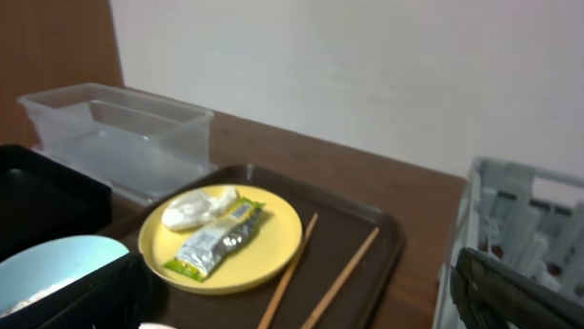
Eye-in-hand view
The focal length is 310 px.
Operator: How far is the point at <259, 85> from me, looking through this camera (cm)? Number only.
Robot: 72.6
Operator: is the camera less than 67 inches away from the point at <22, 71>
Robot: yes
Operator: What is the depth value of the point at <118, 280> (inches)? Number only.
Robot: 3.2
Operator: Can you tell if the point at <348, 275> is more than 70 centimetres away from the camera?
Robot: no
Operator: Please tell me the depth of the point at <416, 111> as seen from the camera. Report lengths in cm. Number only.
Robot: 56.0
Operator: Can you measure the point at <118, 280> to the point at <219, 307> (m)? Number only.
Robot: 0.236
